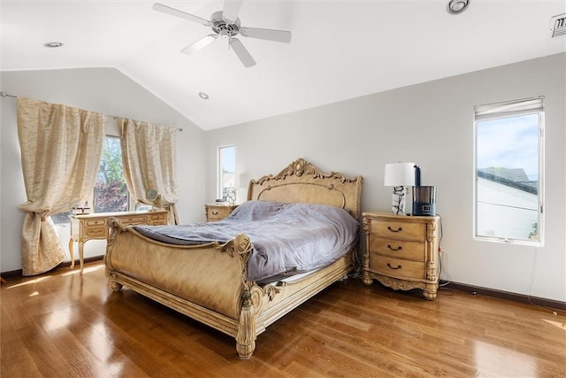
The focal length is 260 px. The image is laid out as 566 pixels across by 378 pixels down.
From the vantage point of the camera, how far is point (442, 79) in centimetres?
303

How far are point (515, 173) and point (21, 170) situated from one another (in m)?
6.05

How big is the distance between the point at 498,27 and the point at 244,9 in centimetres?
246

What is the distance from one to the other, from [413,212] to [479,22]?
188cm

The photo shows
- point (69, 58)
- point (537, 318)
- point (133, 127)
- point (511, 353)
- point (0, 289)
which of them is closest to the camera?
point (511, 353)

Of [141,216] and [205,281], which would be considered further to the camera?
[141,216]

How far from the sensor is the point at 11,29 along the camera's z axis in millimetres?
2521

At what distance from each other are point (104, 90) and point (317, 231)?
13.6ft

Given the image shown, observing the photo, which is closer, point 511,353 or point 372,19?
point 511,353

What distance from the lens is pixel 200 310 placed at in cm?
200

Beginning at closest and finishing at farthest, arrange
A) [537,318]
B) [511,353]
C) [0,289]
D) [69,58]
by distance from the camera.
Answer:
1. [511,353]
2. [537,318]
3. [0,289]
4. [69,58]

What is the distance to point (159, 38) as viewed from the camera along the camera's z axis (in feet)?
11.3

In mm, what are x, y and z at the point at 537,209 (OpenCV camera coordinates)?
(2610, 209, 2627)

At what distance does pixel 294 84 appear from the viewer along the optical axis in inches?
146

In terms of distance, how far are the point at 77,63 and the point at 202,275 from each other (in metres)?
3.89

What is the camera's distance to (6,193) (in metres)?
3.35

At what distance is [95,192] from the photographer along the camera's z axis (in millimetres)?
4137

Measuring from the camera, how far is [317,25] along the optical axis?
2.72 meters

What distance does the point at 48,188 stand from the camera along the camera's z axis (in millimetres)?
3523

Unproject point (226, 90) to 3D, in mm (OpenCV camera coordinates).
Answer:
(-923, -1614, 4207)

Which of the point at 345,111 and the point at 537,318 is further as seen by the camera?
the point at 345,111

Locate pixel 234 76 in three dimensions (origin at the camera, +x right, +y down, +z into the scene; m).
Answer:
(-0.72, -1.68, 3.82)

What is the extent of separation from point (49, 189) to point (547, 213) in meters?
5.90
